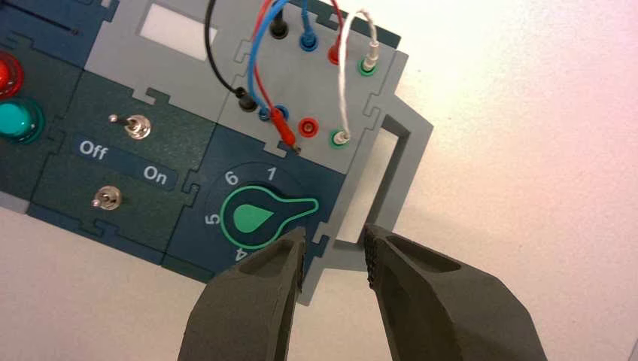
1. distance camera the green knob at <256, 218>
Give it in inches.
8.2 inches
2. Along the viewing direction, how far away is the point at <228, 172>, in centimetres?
22.8 centimetres
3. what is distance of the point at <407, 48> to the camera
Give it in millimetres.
267 millimetres
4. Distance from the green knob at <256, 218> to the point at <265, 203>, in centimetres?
1.1 centimetres
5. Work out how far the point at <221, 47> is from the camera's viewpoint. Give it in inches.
8.9 inches
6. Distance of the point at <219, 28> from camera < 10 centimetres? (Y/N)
N
